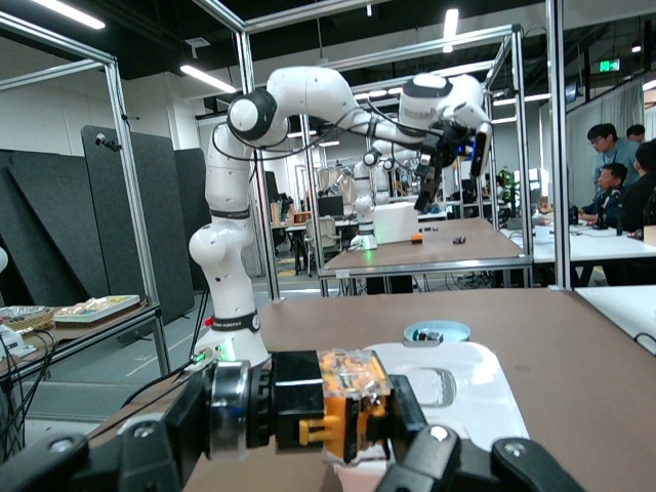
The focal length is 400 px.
Which object lies further away from the lens, the box near 455,395 or the switch near 350,395?
box

Let me know the depth of the surface at 350,306. (in m) Number only.
1.536

What's the camera's distance to the surface at 584,438 in m? Number only.
0.647

